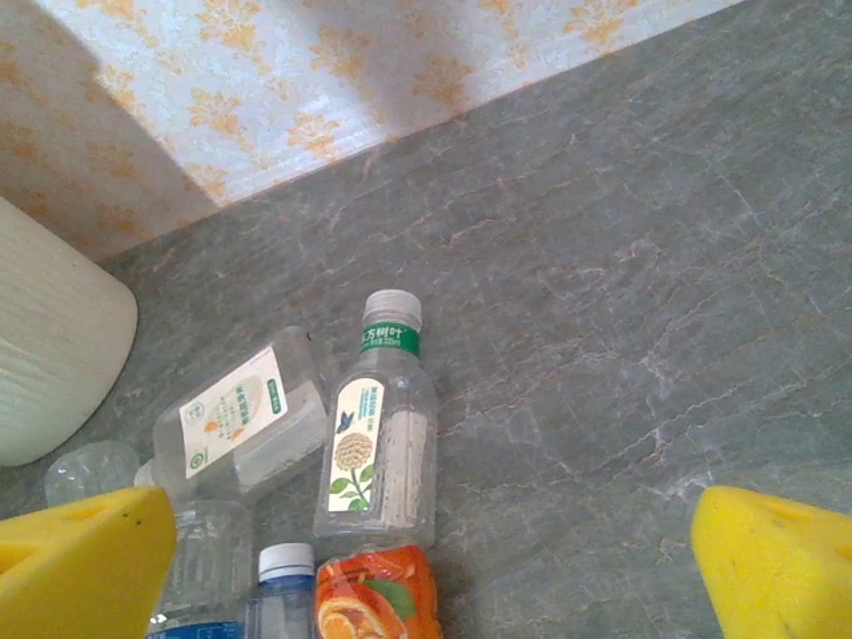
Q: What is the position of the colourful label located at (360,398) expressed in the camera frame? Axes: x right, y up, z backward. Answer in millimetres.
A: (-42, -50, -309)
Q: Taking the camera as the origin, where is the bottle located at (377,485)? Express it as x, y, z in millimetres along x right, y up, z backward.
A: (-29, -91, -279)
